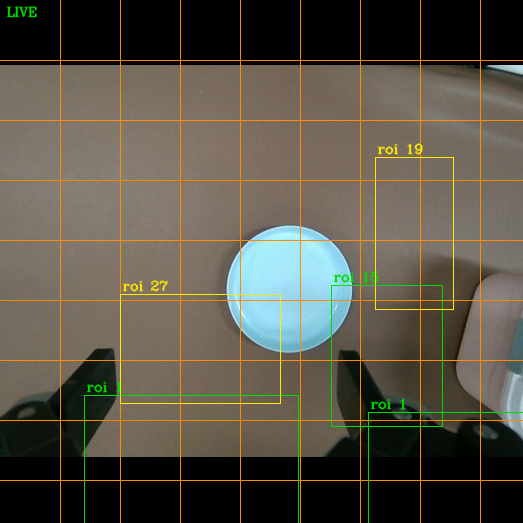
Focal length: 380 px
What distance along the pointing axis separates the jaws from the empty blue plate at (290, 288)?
398 millimeters
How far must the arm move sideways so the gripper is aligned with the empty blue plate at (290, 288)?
Right: 70 millimeters
